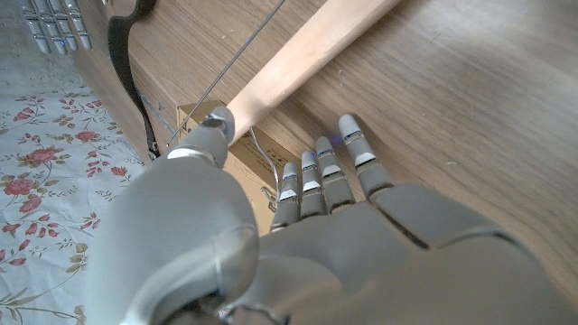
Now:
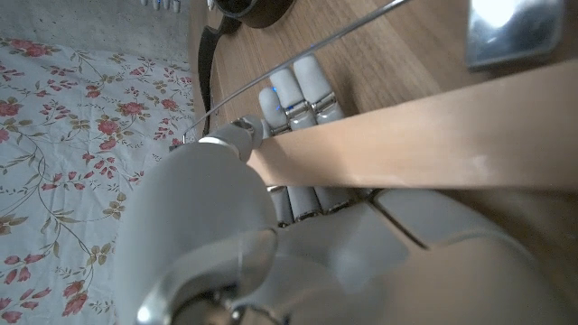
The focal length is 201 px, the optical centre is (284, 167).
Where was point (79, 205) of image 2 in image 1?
[31, 279]
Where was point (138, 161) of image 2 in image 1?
[81, 205]
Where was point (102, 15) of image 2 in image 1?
out of view
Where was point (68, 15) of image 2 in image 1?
out of view
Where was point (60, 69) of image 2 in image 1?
out of view
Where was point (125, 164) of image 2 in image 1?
[66, 215]
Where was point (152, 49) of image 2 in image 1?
[31, 86]
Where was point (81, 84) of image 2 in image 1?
out of view
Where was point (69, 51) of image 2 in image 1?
out of view
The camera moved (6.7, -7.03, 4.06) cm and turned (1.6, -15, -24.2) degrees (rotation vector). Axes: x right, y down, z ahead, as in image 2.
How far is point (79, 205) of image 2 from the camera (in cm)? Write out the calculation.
Match in image 1: (31, 279)
Lens distortion: small, but non-square pixels can throw off triangulation
Estimated depth ≈ 50.5 cm
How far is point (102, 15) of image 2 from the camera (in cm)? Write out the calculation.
Match in image 1: out of view, so can't triangulate
Estimated depth ≈ 75.7 cm
